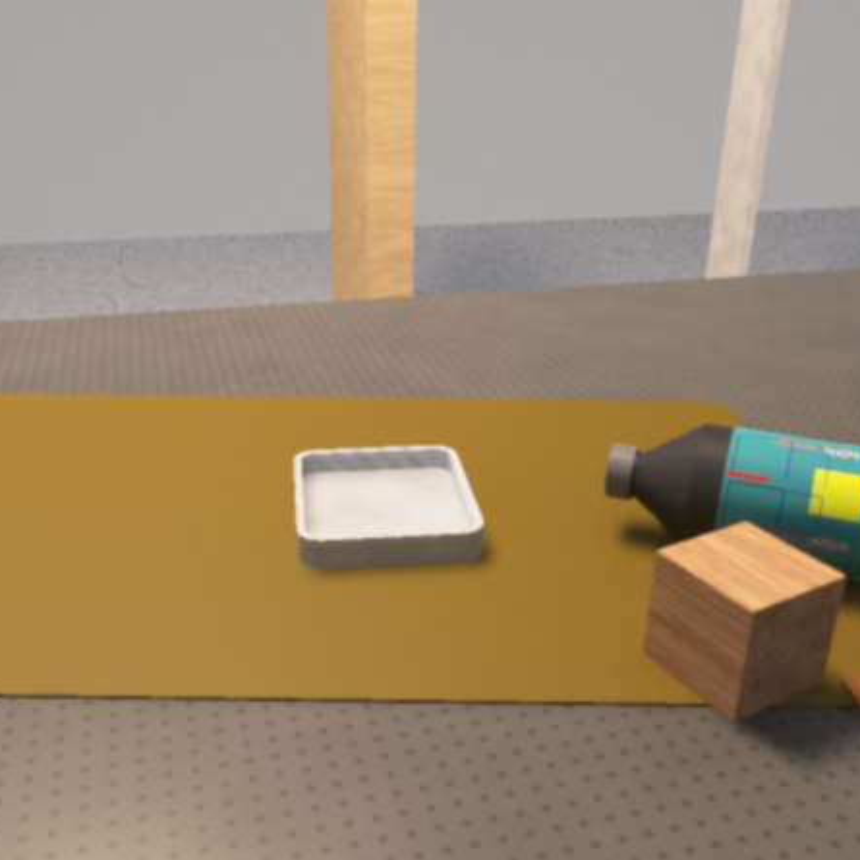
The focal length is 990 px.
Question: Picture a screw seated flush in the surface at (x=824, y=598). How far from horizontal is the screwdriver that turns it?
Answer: 0 deg

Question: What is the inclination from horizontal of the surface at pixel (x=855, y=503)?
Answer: 57 deg

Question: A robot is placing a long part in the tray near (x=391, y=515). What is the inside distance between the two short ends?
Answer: 0.11 m

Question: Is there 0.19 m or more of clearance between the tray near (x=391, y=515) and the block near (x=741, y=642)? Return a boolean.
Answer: false

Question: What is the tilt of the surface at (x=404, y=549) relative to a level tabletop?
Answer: 90 deg

